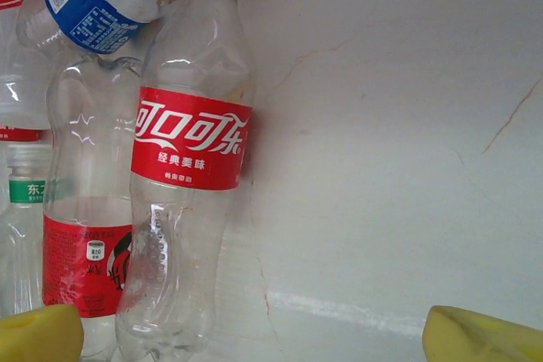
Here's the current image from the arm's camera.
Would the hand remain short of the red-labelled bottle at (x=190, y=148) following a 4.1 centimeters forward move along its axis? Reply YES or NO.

YES.

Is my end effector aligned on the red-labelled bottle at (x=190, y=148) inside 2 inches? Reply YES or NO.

YES.

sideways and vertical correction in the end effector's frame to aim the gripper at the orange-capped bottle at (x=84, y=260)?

Move the gripper 10.5 centimeters to the left and 6.5 centimeters down.

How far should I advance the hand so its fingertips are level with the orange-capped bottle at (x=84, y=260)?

The orange-capped bottle at (x=84, y=260): 11.3 centimeters.

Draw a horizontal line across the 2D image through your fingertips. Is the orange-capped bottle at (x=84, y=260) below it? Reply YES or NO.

NO.

